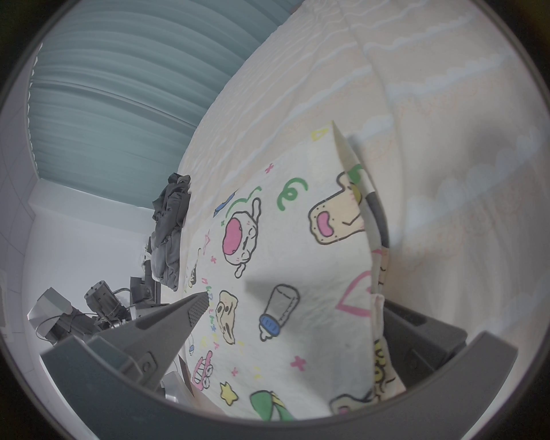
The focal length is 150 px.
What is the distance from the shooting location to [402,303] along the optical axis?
0.183ft

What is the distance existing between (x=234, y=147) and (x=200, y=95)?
134.7 centimetres

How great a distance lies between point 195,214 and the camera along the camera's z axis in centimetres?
35.6

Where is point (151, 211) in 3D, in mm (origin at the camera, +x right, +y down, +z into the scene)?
(-2102, -156, 2091)

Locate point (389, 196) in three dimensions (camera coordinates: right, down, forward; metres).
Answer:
(0.069, -0.014, 0.075)

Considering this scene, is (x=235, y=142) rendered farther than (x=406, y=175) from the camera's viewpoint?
Yes

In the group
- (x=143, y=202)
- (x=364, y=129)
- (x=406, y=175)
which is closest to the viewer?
(x=406, y=175)

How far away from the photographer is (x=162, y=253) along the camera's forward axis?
0.40 metres

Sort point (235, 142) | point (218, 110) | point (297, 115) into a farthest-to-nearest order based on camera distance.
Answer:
point (218, 110)
point (235, 142)
point (297, 115)

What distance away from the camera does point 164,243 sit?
0.42m

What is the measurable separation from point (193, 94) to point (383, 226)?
1.62m

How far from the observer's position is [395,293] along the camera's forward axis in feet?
0.20

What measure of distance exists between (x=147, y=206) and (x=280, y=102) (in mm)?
2864

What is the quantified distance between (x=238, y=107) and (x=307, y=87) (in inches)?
10.47

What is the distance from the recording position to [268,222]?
0.287 feet

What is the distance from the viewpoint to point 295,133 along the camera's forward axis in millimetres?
145

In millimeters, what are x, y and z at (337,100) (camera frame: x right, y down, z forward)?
(60, -114, 112)

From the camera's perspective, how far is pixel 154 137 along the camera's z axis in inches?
46.13

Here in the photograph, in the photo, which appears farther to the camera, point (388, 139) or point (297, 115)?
point (297, 115)

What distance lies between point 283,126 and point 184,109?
152.8 cm

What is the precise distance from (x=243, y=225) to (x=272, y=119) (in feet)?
0.56

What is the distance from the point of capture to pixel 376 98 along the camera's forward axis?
84 mm

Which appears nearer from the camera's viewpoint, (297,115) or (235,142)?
(297,115)
